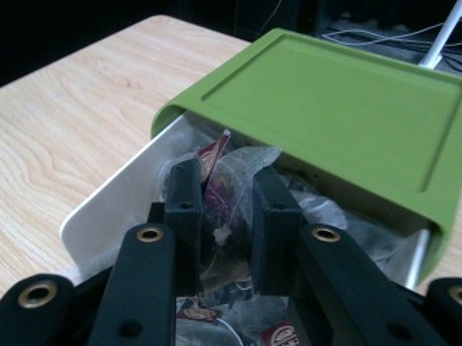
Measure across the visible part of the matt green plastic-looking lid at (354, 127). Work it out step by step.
True size ~ 13.9 cm
Endpoints: (226, 62), (461, 183)
Size in the image = sqrt((461 - 226)**2 + (183 - 62)**2) = 264 px
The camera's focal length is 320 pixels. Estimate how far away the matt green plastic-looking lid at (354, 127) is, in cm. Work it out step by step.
Distance = focal length * true size / size in the image = 320 * 13.9 / 264 = 16.8 cm
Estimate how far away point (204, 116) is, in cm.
16.9
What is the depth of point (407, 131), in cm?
15.9
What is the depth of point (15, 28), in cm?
74.8
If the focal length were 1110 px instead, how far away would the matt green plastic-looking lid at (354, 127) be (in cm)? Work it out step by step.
Distance = focal length * true size / size in the image = 1110 * 13.9 / 264 = 58.4 cm
